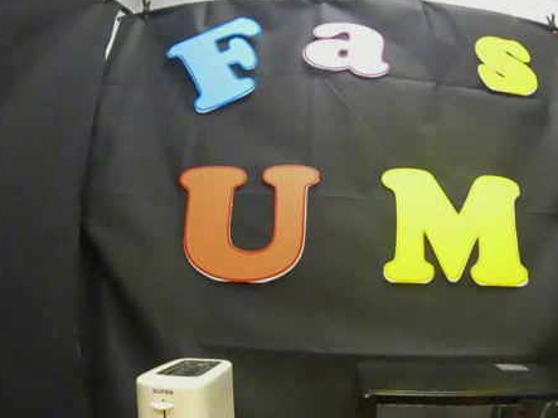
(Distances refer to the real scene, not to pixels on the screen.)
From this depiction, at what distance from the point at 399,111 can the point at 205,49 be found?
540 mm

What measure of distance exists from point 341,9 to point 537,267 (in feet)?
3.09

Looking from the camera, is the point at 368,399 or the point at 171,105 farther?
the point at 171,105

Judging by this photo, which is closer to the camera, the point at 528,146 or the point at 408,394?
the point at 408,394

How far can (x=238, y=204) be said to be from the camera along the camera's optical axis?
885 millimetres

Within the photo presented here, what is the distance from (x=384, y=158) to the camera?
0.91m

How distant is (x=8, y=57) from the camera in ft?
2.16

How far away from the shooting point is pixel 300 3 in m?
1.07

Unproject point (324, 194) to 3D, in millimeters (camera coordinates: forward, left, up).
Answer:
(887, -99, 39)

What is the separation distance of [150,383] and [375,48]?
1040 millimetres

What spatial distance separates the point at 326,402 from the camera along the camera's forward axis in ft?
2.37

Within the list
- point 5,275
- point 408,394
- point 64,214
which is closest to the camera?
point 408,394

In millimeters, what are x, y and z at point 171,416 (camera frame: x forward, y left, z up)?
(496, 159, -334)

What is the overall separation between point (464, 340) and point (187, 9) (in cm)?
124.0

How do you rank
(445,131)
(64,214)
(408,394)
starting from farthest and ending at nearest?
(445,131), (64,214), (408,394)

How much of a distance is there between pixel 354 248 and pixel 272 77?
0.54 metres

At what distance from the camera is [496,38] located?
3.226 ft

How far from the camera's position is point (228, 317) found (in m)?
0.80

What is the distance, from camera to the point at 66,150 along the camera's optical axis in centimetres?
79.4

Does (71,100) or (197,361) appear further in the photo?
(71,100)

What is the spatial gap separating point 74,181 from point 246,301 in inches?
18.97

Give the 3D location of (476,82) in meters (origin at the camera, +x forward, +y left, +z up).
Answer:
(0.946, -0.515, 0.417)

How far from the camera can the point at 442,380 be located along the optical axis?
16.78 inches
